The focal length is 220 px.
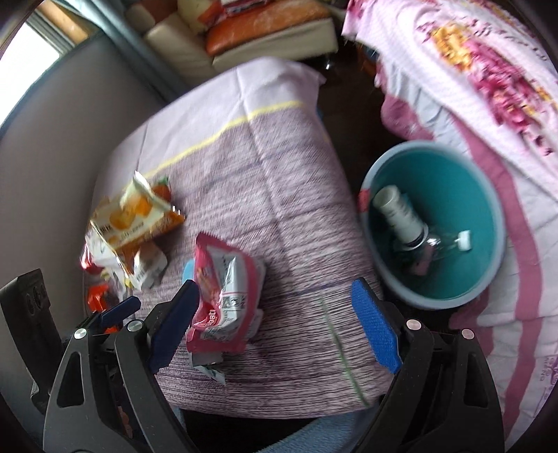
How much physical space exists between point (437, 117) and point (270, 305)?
502mm

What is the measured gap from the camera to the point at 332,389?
6.07 inches

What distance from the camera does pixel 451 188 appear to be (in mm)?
276

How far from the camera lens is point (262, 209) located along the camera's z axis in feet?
0.781

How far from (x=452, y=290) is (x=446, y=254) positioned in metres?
0.089

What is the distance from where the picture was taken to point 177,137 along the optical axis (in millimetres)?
349

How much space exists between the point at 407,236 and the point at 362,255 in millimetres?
169

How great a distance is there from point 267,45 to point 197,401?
1219 millimetres

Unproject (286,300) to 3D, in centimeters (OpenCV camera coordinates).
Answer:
(1.0, 7.3, 19.8)

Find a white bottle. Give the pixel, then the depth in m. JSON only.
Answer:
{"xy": [400, 216], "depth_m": 0.287}

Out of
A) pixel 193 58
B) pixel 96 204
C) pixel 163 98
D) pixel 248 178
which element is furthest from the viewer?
pixel 163 98

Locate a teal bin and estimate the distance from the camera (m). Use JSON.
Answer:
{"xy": [432, 223], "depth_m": 0.349}

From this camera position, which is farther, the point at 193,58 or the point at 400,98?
the point at 193,58

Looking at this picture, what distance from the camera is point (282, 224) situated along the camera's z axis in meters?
0.224

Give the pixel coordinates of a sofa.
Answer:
(264,31)

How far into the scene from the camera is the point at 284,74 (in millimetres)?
317

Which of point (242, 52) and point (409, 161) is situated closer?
point (409, 161)

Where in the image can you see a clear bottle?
(450,244)

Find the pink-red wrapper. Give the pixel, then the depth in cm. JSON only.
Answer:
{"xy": [223, 296], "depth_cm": 17.3}

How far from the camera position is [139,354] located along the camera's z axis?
0.053m

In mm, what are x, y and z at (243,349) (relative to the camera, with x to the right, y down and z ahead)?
(-31, 121, 182)

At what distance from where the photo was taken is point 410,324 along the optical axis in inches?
2.68
